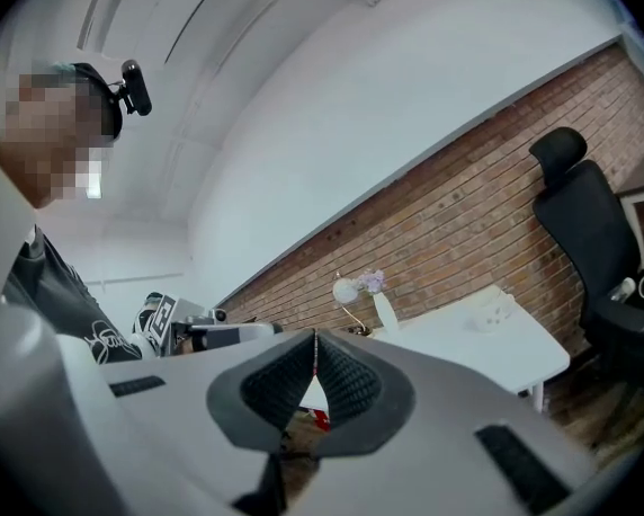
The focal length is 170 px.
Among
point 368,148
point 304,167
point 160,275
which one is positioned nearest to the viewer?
point 368,148

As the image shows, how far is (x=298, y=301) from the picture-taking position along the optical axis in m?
1.32

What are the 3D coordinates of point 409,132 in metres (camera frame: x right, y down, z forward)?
(0.423, -0.588, 0.641)

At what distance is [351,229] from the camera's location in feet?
3.36

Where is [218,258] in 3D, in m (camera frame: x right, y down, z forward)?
(-1.225, 0.020, 1.837)

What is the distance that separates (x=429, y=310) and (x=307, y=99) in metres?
1.57

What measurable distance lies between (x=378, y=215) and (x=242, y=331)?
915 mm

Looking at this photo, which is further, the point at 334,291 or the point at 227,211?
the point at 227,211

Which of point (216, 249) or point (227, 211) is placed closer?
point (227, 211)

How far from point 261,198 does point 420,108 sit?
4.004 ft

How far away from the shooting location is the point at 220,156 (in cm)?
176.0

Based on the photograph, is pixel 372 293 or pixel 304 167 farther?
pixel 304 167

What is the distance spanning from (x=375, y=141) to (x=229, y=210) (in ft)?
5.06

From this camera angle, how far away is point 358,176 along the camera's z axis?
2.682 ft

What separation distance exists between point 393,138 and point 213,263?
2.26 metres

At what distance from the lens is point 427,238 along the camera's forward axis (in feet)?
2.57

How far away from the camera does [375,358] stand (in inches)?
2.70

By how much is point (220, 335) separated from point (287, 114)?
4.994 feet

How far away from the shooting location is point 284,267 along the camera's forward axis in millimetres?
1388

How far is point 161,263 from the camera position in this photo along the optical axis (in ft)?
7.11

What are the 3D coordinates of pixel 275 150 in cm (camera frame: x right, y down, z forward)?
(-36.3, -84.2, 115.7)

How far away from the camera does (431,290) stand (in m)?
0.79

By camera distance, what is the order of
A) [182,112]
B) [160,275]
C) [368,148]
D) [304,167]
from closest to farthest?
[368,148] < [304,167] < [182,112] < [160,275]
